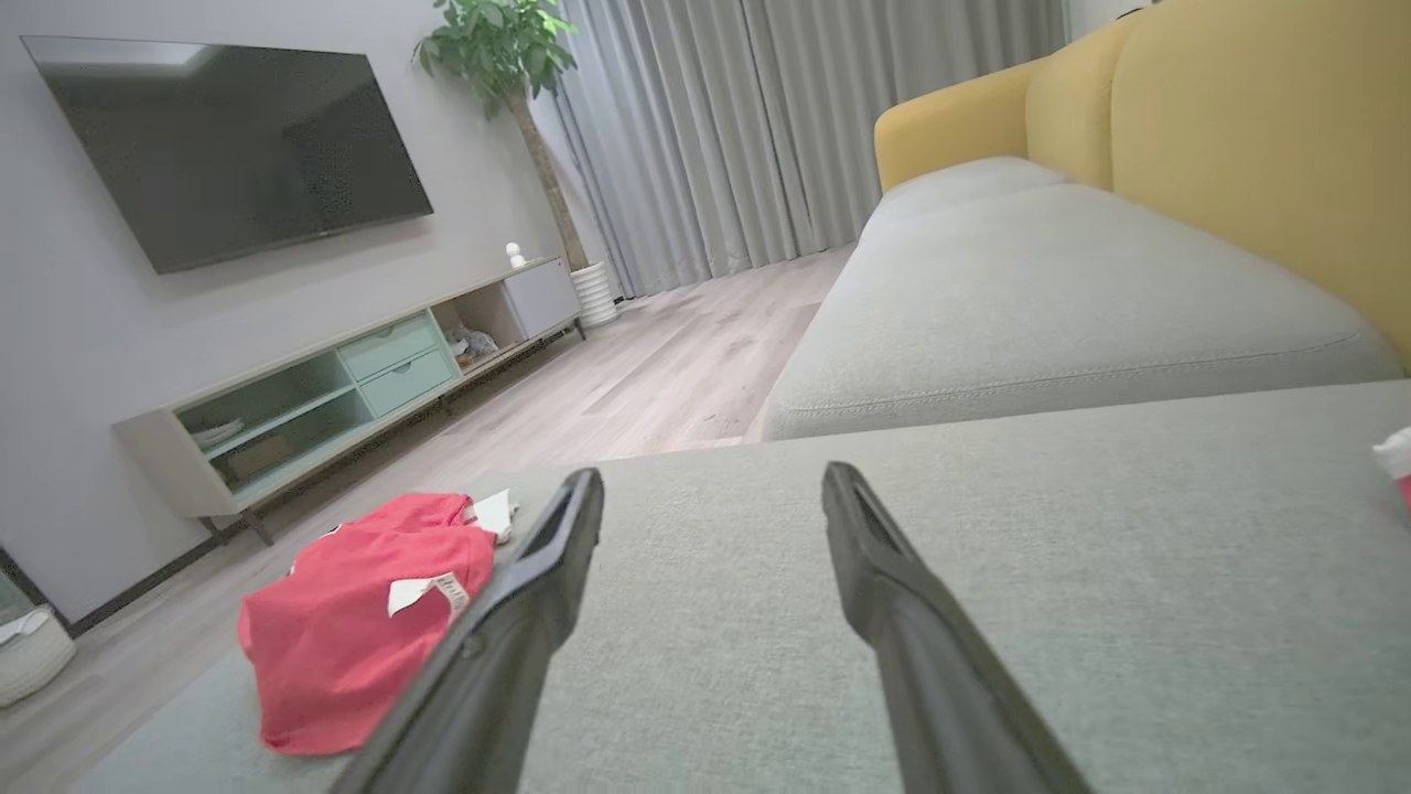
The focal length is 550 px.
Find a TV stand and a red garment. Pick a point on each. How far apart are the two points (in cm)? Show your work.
TV stand: at (332, 408), depth ≈ 205.2 cm
Red garment: at (352, 617), depth ≈ 29.5 cm
Gap in the image plane ≈ 125.2 cm
Depth gap = 205.2 − 29.5 = 175.7 cm
Straight-line distance = √(gap in the image plane² + depth gap²) = √(125.2² + 175.7²) = 215.7 cm
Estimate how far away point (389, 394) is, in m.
2.07
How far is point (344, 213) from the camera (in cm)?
221.4
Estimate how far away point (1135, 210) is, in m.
0.85
